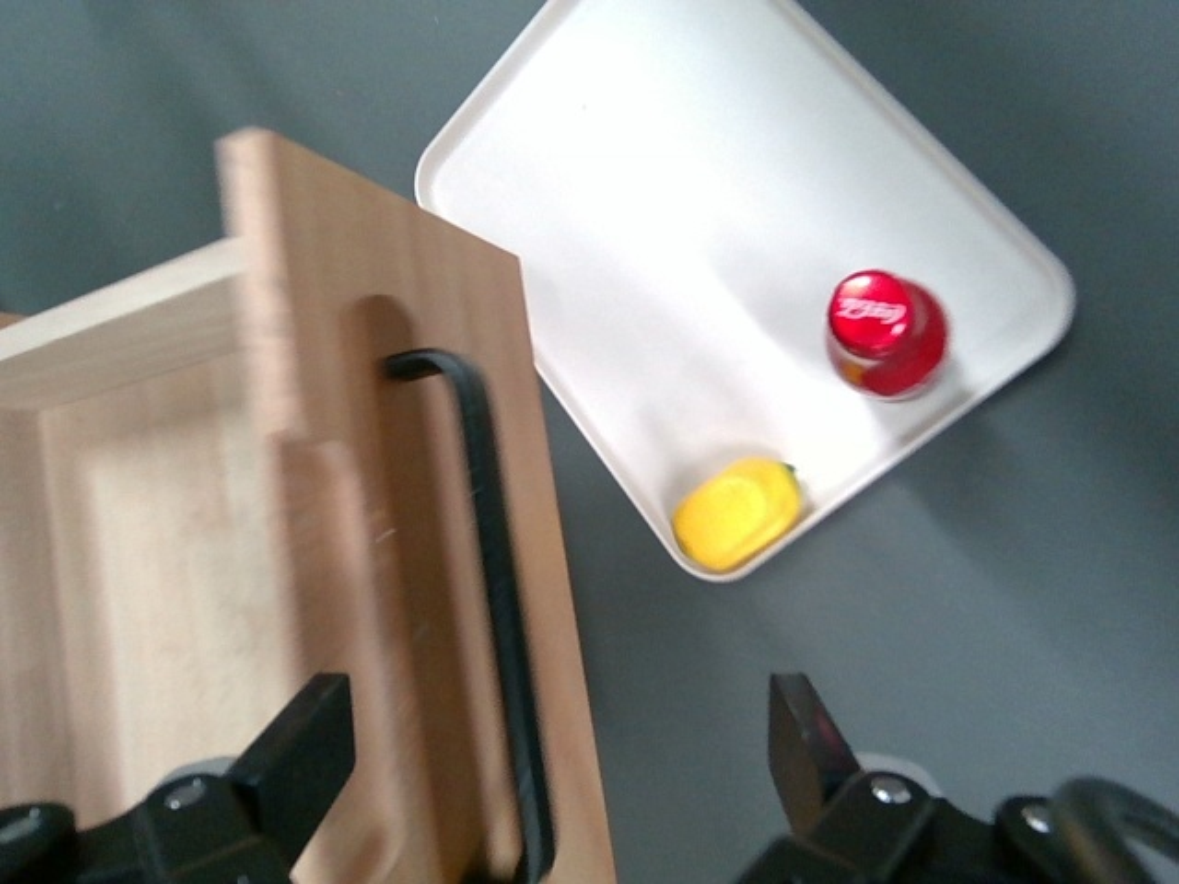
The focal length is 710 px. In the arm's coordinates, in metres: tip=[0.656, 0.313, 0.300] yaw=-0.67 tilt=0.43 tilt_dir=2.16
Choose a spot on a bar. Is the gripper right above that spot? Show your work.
Bar: at (494, 606)
Where the gripper would land: (783, 527)
Gap right in the picture ≈ -0.023 m
Gap up in the picture ≈ 0.013 m (measured in the arm's xy plane; from this camera angle, the point appears below the landing spot)
Picture right, in the arm's axes = (cos(yaw), sin(yaw)) = (cos(-0.67), sin(-0.67)) = (0.784, -0.621)
Picture up, in the arm's axes = (-sin(yaw), cos(yaw)) = (0.621, 0.784)
Move = gap right * picture right + gap up * picture up = -0.023 * (0.784, -0.621) + 0.013 * (0.621, 0.784) = (-0.010, 0.024) m
New position = tip + move = (0.656, 0.313) + (-0.010, 0.024) = (0.646, 0.337) m
Distance to move = sqrt((-0.010)^2 + 0.024^2) = 0.026 m
Lined up (within 0.02 m)? 0.026 >= 0.02, so no
